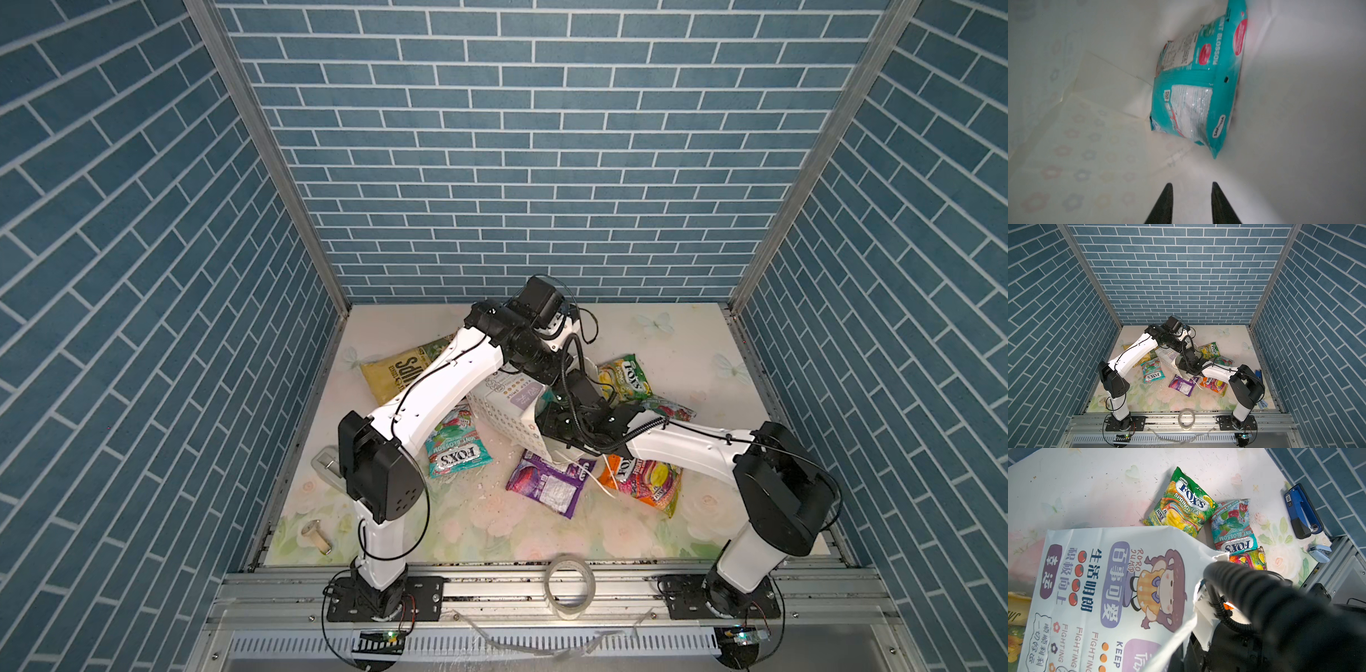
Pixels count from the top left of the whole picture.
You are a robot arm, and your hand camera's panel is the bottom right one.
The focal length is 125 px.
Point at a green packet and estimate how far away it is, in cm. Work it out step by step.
Position in the image: (1182, 504)
Endpoints: (1163, 496), (1204, 522)
Size in the image = √((1204 − 1163)² + (522 − 496)²) = 49 px
Real size ≈ 11.3 cm
Distance = focal length × real size ÷ size in the image = 125 × 11.3 ÷ 49 = 28.8 cm
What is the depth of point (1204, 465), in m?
0.358
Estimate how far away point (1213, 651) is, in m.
0.145
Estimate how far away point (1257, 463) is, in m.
0.401
